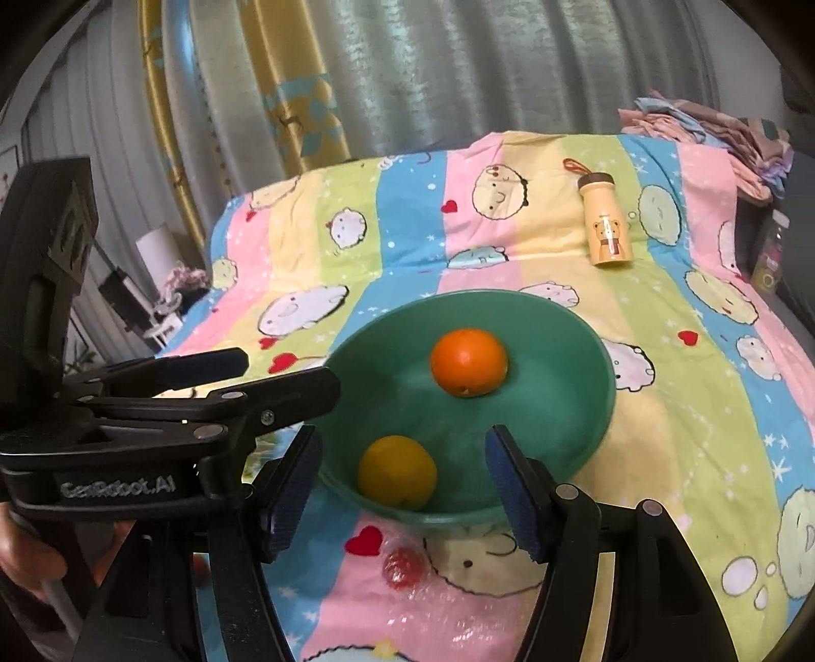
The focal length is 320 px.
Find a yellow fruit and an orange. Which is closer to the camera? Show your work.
Yellow fruit: at (397, 474), depth ≈ 18.1 cm
Orange: at (468, 361), depth ≈ 23.9 cm
Compare the depths: 18.1 < 23.9
Closer: yellow fruit
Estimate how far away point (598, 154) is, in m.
0.384
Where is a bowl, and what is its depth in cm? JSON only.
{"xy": [555, 396], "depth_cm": 23.2}
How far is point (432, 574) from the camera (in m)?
0.161
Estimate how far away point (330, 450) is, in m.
0.200
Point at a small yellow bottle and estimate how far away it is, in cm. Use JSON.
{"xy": [606, 224], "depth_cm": 35.3}
